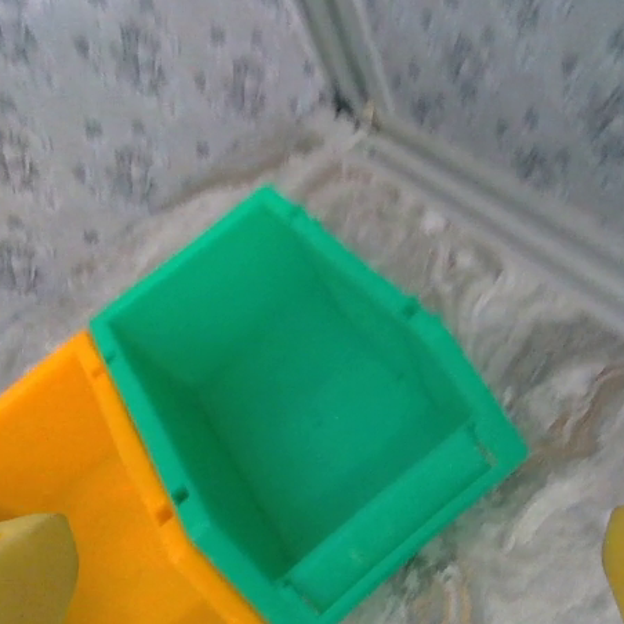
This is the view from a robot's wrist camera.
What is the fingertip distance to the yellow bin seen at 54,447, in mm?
From the end effector fingertips to the yellow bin seen at 54,447 it is 259 mm.

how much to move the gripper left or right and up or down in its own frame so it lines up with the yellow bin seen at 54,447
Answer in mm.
In the gripper's frame, pointing the fingers straight at the yellow bin seen at 54,447 calls for a shift of 156 mm to the left and 113 mm down.

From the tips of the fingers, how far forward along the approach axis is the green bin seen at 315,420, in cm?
Depth-wise, along the approach, the green bin seen at 315,420 lies in front of the fingers by 17.2 cm.

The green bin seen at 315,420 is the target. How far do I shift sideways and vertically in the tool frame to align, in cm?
In the tool frame, pointing the fingers straight at the green bin seen at 315,420 calls for a shift of 1.1 cm to the left and 9.4 cm down.

